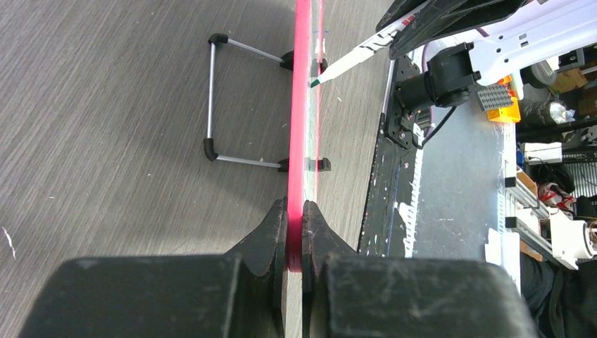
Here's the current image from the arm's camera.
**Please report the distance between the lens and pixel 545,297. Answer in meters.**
0.943 meters

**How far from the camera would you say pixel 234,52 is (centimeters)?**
38.5 centimeters

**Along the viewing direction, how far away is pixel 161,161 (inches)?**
12.3 inches

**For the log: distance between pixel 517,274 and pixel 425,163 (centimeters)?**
41.4 centimeters

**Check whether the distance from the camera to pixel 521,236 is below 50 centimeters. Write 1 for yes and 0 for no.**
0

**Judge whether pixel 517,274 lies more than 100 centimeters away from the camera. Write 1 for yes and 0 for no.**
0

